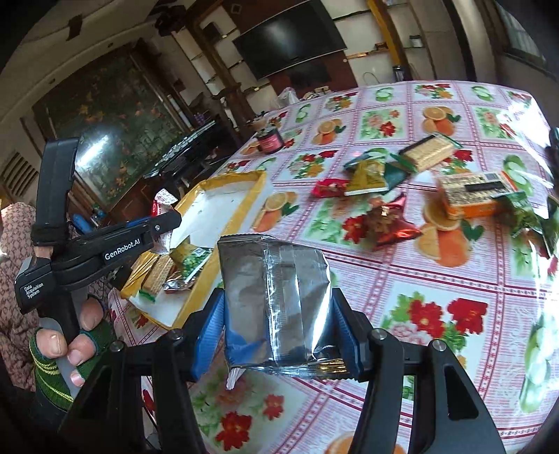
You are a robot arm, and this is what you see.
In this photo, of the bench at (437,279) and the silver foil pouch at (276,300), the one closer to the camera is the silver foil pouch.
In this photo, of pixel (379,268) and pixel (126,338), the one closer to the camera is pixel (379,268).
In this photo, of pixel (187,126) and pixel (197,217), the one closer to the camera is pixel (197,217).
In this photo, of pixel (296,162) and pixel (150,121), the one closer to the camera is pixel (296,162).
